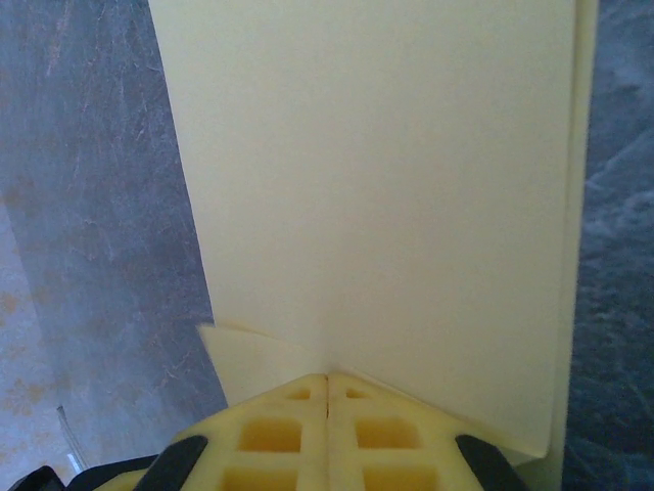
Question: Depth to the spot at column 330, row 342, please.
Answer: The depth is 9.1 centimetres.

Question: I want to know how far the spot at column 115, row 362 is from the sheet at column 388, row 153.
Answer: Roughly 24.9 centimetres in a straight line.

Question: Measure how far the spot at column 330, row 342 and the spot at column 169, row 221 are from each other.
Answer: Approximately 8.1 centimetres.

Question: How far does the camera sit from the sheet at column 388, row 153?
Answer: Close to 6.8 centimetres.

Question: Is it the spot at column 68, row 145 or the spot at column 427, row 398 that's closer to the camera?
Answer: The spot at column 427, row 398.

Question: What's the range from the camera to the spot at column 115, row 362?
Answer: About 24.9 centimetres.

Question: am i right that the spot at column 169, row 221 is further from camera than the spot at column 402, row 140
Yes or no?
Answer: Yes

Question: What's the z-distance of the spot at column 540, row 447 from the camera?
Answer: The spot at column 540, row 447 sits about 6.1 centimetres away.

